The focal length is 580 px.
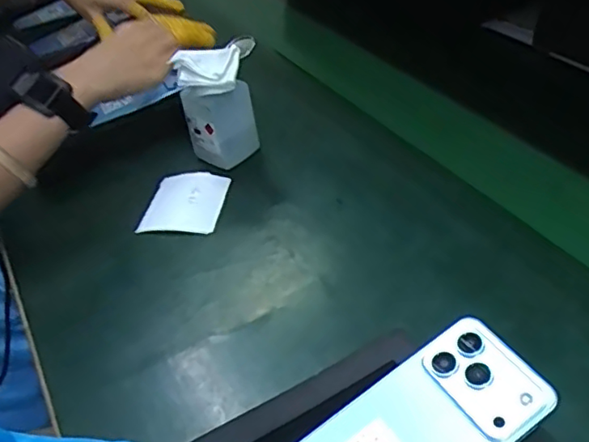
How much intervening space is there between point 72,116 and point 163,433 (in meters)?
0.301

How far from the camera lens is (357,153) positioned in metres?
0.588

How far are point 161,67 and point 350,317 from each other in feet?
1.050

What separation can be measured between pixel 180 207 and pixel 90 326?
13.8 centimetres

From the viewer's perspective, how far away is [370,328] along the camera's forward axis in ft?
1.429

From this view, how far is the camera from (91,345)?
454 mm

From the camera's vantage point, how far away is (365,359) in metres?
0.371

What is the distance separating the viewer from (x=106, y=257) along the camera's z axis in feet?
1.720

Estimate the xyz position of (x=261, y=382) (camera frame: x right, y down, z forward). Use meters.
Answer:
(-0.023, 0.113, 0.407)

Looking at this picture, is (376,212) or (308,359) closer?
(308,359)

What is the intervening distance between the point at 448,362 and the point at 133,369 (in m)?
0.221

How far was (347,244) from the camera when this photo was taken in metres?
0.503

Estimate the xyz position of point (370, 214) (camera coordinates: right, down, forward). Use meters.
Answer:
(0.069, -0.006, 0.525)

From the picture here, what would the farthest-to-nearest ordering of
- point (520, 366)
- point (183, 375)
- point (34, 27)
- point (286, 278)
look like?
point (34, 27), point (286, 278), point (183, 375), point (520, 366)

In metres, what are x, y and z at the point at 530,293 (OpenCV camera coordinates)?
(0.178, 0.055, 0.426)

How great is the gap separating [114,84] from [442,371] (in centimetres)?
39.3

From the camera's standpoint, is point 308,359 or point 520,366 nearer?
point 520,366

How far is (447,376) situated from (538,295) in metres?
0.129

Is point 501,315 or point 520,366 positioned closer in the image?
point 520,366

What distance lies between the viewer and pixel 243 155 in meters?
0.596

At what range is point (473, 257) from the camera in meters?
0.458

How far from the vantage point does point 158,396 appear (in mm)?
407

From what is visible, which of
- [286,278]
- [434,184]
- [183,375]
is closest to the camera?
[183,375]
